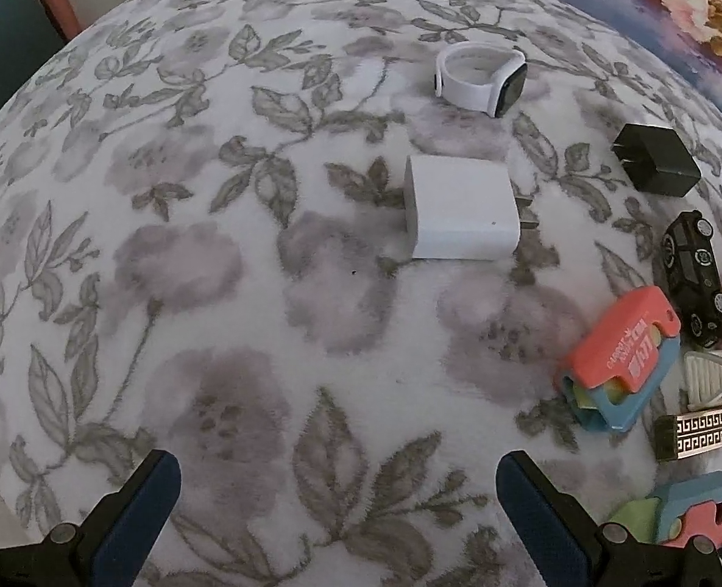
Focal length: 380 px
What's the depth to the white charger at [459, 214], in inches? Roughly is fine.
5in
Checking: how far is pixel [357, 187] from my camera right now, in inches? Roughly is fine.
7in
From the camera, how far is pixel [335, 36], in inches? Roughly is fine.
9in
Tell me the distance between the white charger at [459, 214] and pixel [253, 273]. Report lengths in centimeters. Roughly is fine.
9cm
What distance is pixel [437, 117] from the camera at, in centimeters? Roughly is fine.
19cm
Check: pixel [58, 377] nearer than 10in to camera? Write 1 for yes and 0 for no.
1
